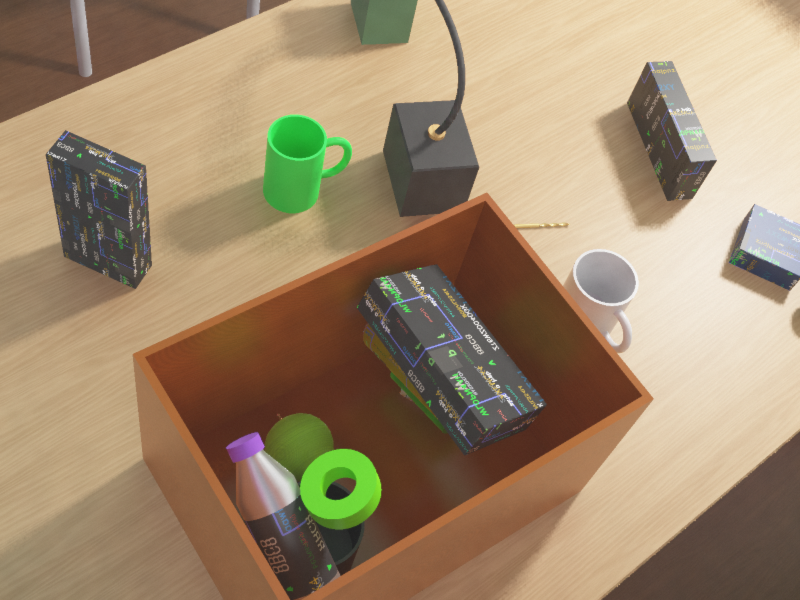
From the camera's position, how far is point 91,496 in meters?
1.070

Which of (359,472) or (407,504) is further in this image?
(407,504)

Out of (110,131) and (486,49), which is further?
(486,49)

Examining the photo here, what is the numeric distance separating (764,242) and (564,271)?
0.257 meters

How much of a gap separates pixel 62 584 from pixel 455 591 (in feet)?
1.241

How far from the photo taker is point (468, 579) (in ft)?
3.564

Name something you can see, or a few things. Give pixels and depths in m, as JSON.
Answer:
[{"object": "box", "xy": [670, 131], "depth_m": 1.367}]

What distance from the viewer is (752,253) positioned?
1.328 meters

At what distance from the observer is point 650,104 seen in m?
1.411

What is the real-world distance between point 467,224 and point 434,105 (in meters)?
0.263

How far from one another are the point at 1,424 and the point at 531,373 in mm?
543

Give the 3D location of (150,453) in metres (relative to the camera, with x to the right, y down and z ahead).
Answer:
(-0.241, 0.148, 1.046)

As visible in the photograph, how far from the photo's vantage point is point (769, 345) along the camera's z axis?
4.261 ft

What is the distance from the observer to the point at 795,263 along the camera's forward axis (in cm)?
133.1

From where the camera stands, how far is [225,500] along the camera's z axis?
860 mm

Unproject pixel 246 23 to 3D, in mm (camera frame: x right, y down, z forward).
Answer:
(-204, -368, 1441)

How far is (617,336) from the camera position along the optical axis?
1.271 meters

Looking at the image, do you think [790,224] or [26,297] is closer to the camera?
[26,297]
